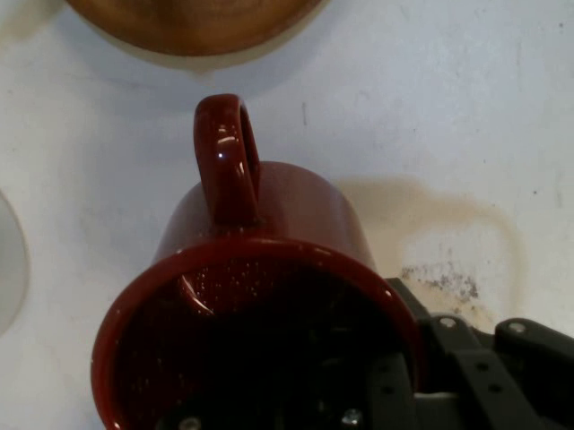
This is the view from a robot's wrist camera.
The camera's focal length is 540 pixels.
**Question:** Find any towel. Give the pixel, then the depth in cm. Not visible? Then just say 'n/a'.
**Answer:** n/a

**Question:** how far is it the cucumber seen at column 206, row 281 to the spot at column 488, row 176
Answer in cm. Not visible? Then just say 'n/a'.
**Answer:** n/a

